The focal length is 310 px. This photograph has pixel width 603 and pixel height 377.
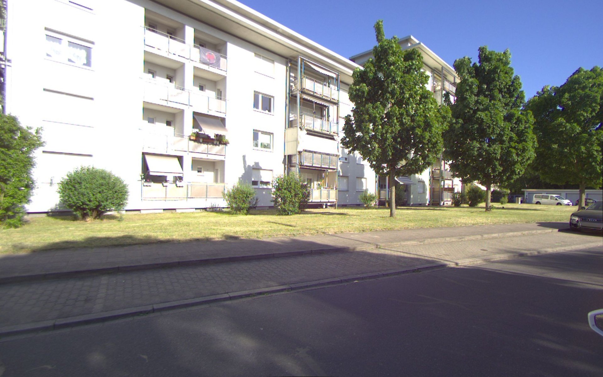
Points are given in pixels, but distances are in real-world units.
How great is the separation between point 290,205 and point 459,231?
8.49m

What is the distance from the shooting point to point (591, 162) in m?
23.8

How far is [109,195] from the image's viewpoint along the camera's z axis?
1288 cm

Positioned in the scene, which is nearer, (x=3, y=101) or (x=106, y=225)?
(x=106, y=225)

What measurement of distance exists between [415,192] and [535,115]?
14776 mm

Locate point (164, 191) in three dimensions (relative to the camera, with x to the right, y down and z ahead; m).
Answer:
(-8.19, 0.03, 18.22)

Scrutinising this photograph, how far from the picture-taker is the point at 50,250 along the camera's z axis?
6328 millimetres

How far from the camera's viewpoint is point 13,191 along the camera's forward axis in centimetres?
968

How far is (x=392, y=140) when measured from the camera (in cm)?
1413

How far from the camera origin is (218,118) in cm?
2067

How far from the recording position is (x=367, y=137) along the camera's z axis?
1426cm

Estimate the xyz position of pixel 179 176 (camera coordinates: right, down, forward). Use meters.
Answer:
(-7.72, -0.88, 19.19)

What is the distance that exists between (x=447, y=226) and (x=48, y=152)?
715 inches

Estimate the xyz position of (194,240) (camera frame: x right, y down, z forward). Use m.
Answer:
(-2.76, 1.20, 7.79)

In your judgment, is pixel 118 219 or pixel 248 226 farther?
pixel 118 219

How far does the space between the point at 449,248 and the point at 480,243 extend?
55.3 inches

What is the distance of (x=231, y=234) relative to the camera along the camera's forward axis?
8.48 meters

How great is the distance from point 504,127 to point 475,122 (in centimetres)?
191

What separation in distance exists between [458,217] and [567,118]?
74.3 feet

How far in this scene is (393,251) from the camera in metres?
7.81

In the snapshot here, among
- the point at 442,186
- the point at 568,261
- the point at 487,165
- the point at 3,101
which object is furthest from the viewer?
the point at 442,186

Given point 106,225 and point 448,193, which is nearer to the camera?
point 106,225

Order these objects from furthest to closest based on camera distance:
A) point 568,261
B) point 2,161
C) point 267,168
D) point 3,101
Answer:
point 267,168 > point 3,101 > point 2,161 > point 568,261
